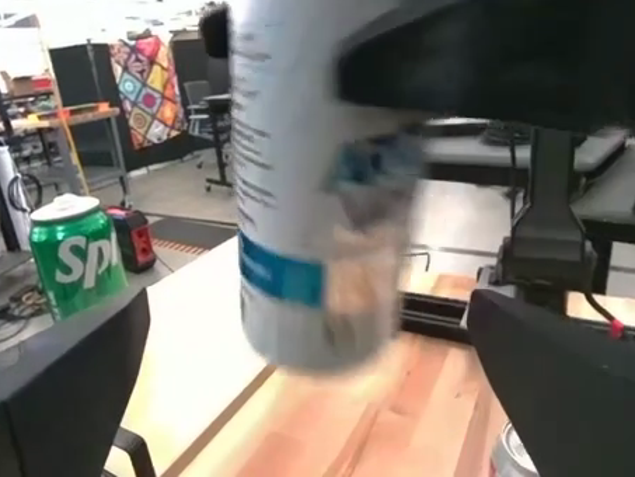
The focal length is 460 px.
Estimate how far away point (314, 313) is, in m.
0.134
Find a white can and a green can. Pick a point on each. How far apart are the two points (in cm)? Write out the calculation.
White can: pixel (325, 159), depth ~ 11.1 cm
Green can: pixel (79, 265), depth ~ 34.8 cm
Gap in the image plane ~ 16.6 cm
Depth gap = 34.8 - 11.1 = 23.7 cm
Distance = sqrt(gap in the image plane**2 + depth gap**2) = sqrt(16.6**2 + 23.7**2) = 28.9 cm
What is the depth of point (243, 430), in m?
0.479
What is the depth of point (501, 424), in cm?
44.1
